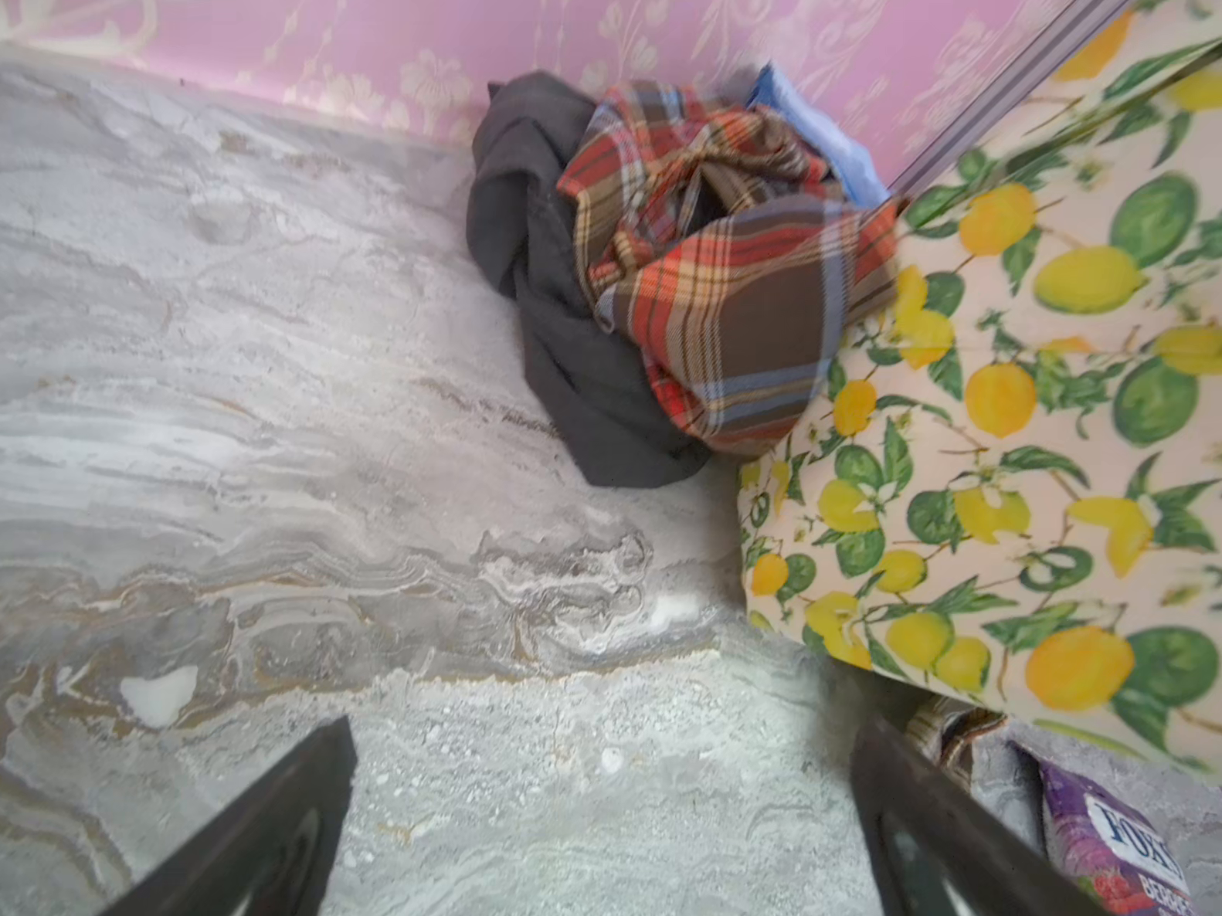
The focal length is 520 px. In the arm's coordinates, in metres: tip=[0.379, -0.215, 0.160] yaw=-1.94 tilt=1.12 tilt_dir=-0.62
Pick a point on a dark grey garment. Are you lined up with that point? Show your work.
Dark grey garment: pixel (630, 448)
Spot straight below the gripper: (425, 795)
Error right in the picture ~ 0.081 m
Error up in the picture ~ 0.158 m
Picture right, in the arm's axes = (cos(yaw), sin(yaw)) = (cos(-1.94), sin(-1.94)) = (-0.361, -0.933)
Picture up, in the arm's axes = (-sin(yaw), cos(yaw)) = (0.933, -0.361)
Move = error right * picture right + error up * picture up = 0.081 * (-0.361, -0.933) + 0.158 * (0.933, -0.361) = (0.118, -0.133) m
Target = tip + move = (0.379, -0.215) + (0.118, -0.133) = (0.497, -0.348) m
Length of the move = sqrt(0.118**2 + (-0.133)**2) = 0.178 m
Lined up (within 0.02 m)? 0.178 >= 0.02, so no
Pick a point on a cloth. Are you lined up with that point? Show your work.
Cloth: pixel (1047, 503)
Spot straight below the gripper: (425, 795)
Error right in the picture ~ 0.169 m
Error up in the picture ~ 0.077 m
Picture right, in the arm's axes = (cos(yaw), sin(yaw)) = (cos(-1.94), sin(-1.94)) = (-0.361, -0.933)
Picture up, in the arm's axes = (-sin(yaw), cos(yaw)) = (0.933, -0.361)
Move = error right * picture right + error up * picture up = 0.169 * (-0.361, -0.933) + 0.077 * (0.933, -0.361) = (0.011, -0.185) m
Target = tip + move = (0.379, -0.215) + (0.011, -0.185) = (0.390, -0.400) m
Length of the move = sqrt(0.011**2 + (-0.185)**2) = 0.185 m
Lined up (within 0.02 m)? 0.185 >= 0.02, so no
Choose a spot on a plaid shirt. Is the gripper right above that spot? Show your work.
Plaid shirt: pixel (733, 300)
Spot straight below the gripper: (425, 795)
Error right in the picture ~ 0.076 m
Error up in the picture ~ 0.169 m
Picture right, in the arm's axes = (cos(yaw), sin(yaw)) = (cos(-1.94), sin(-1.94)) = (-0.361, -0.933)
Picture up, in the arm's axes = (-sin(yaw), cos(yaw)) = (0.933, -0.361)
Move = error right * picture right + error up * picture up = 0.076 * (-0.361, -0.933) + 0.169 * (0.933, -0.361) = (0.130, -0.132) m
Target = tip + move = (0.379, -0.215) + (0.130, -0.132) = (0.509, -0.347) m
Length of the move = sqrt(0.130**2 + (-0.132)**2) = 0.185 m
Lined up (within 0.02 m)? 0.185 >= 0.02, so no
